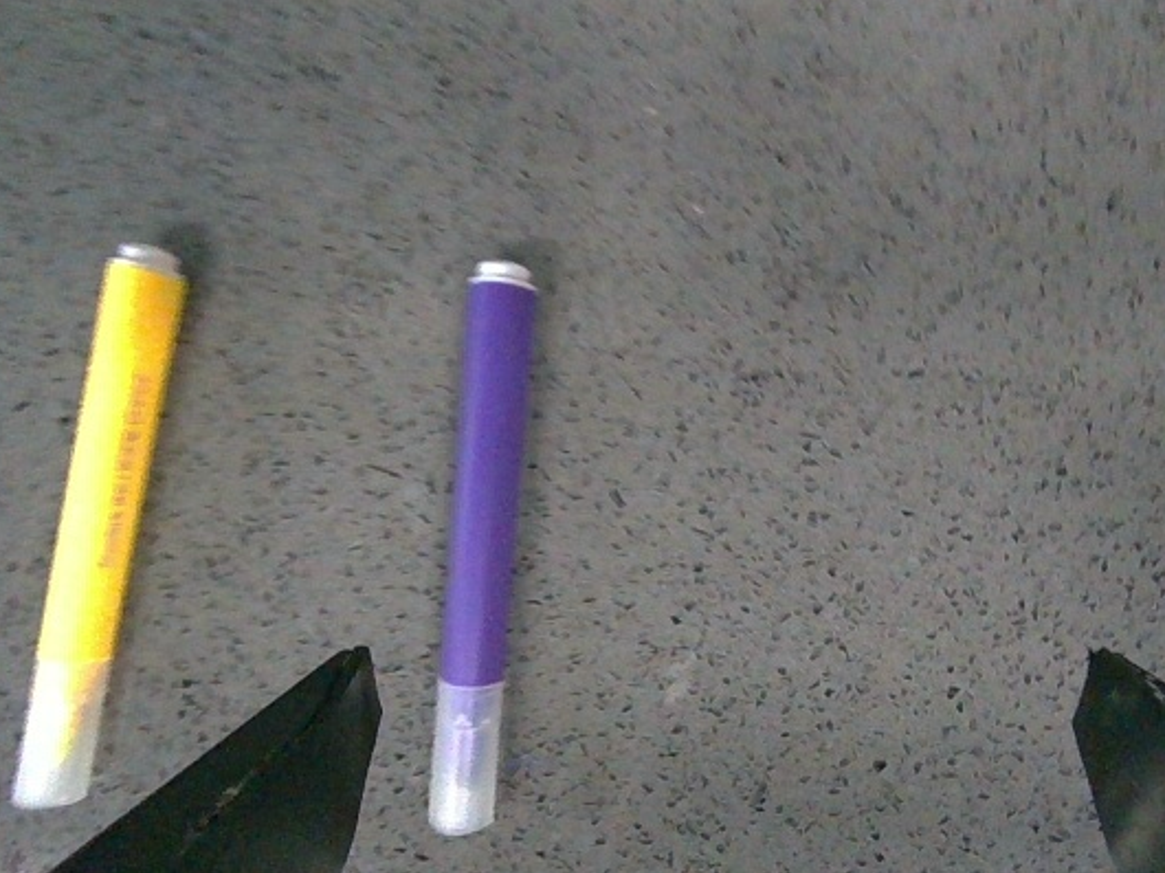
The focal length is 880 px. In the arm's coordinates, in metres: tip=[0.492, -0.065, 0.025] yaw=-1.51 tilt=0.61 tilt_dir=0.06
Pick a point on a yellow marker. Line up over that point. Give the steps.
Yellow marker: at (143, 284)
Where the gripper would land: (666, 629)
Error right in the picture ≈ -0.123 m
Error up in the picture ≈ 0.078 m
Picture right, in the arm's axes = (cos(yaw), sin(yaw)) = (cos(-1.51), sin(-1.51)) = (0.061, -0.998)
Picture up, in the arm's axes = (-sin(yaw), cos(yaw)) = (0.998, 0.061)
Move = error right × picture right + error up × picture up = -0.123 × (0.061, -0.998) + 0.078 × (0.998, 0.061) = (0.070, 0.128) m
New position = tip + move = (0.492, -0.065) + (0.070, 0.128) = (0.562, 0.063) m
Distance to move = √(0.070² + 0.128²) = 0.146 m
Lined up before the move (within 0.02 m)? 0.146 ≥ 0.02, so no
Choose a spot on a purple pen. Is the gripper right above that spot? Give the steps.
Purple pen: at (500, 289)
Where the gripper would land: (666, 629)
Error right in the picture ≈ -0.040 m
Error up in the picture ≈ 0.079 m
Picture right, in the arm's axes = (cos(yaw), sin(yaw)) = (cos(-1.51), sin(-1.51)) = (0.061, -0.998)
Picture up, in the arm's axes = (-sin(yaw), cos(yaw)) = (0.998, 0.061)
Move = error right × picture right + error up × picture up = -0.040 × (0.061, -0.998) + 0.079 × (0.998, 0.061) = (0.076, 0.045) m
New position = tip + move = (0.492, -0.065) + (0.076, 0.045) = (0.568, -0.020) m
Distance to move = √(0.076² + 0.045²) = 0.088 m
Lined up (within 0.02 m)? 0.088 ≥ 0.02, so no
